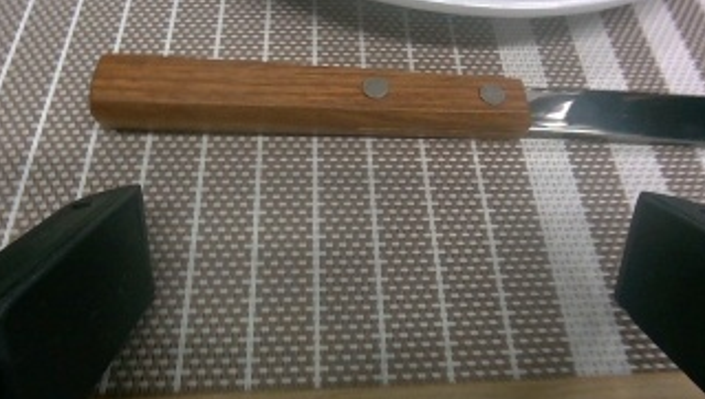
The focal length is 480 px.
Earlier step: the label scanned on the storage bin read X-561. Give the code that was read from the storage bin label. X-561
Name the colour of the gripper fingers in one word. Black
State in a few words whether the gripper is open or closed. The gripper is open
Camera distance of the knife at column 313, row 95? 10.6 cm
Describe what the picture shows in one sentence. A utensil with a wooden handle and a shiny metal blade lies on a striped woven mat, with part of a white dish at the top edge and gripper fingers on either side.
